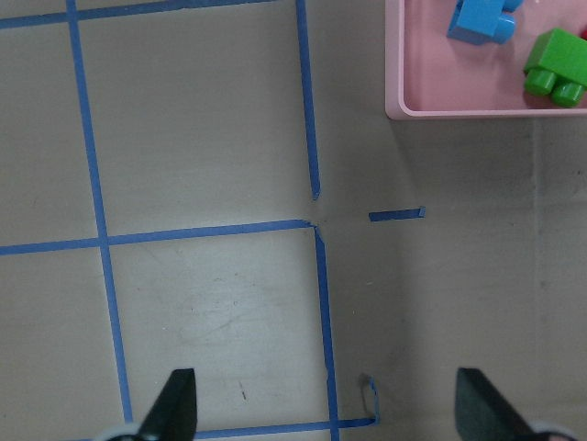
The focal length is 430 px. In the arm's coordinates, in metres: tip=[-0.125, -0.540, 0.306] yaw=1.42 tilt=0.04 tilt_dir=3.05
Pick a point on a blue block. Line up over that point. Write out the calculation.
Blue block: at (480, 22)
Going straight down, the gripper lands at: (310, 252)
Gap right in the image ≈ 0.167 m
Gap up in the image ≈ 0.227 m
Image right, in the arm's axes = (cos(yaw), sin(yaw)) = (cos(1.42), sin(1.42)) = (0.150, 0.989)
Image up, in the arm's axes = (-sin(yaw), cos(yaw)) = (-0.989, 0.150)
Move = gap right × image right + gap up × image up = 0.167 × (0.150, 0.989) + 0.227 × (-0.989, 0.150) = (-0.199, 0.199) m
New position = tip + move = (-0.125, -0.540) + (-0.199, 0.199) = (-0.324, -0.341) m
Distance to move = √((-0.199)² + 0.199²) = 0.281 m
Lined up to begin with (within 0.02 m)? 0.281 ≥ 0.02, so no
